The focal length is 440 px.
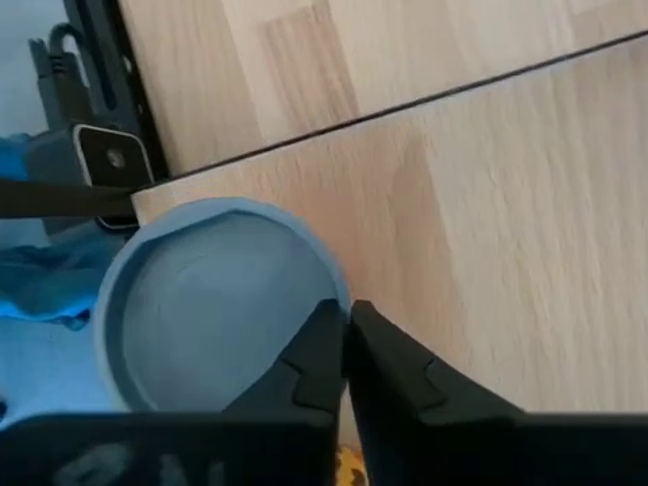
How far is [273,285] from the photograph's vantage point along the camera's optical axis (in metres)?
0.11

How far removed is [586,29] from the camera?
182mm

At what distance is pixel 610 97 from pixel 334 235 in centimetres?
10.1

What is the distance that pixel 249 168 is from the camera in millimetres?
162

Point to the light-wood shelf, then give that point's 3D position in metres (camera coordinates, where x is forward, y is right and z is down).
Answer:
(524, 203), at (0.151, 0.069, -0.014)

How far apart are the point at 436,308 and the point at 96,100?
18.1 centimetres

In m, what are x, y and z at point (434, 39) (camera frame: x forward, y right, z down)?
(0.190, 0.048, -0.089)

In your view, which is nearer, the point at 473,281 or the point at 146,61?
the point at 473,281

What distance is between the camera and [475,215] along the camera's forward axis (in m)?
0.15

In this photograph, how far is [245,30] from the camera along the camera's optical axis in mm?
201

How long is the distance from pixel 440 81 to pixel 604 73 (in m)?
0.07

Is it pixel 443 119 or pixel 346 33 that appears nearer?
pixel 443 119

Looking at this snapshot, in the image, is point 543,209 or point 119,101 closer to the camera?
point 543,209

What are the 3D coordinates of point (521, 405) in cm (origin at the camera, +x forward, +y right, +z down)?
(16.0, 7.2, 5.9)

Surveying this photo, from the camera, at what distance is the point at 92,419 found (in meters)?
0.03

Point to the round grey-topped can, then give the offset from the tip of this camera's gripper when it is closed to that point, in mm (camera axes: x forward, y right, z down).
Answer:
(213, 297), offset (4, -36, -4)

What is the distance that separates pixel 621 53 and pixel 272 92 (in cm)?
13.5

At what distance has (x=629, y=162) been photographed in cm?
14.5

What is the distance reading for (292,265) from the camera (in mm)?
109
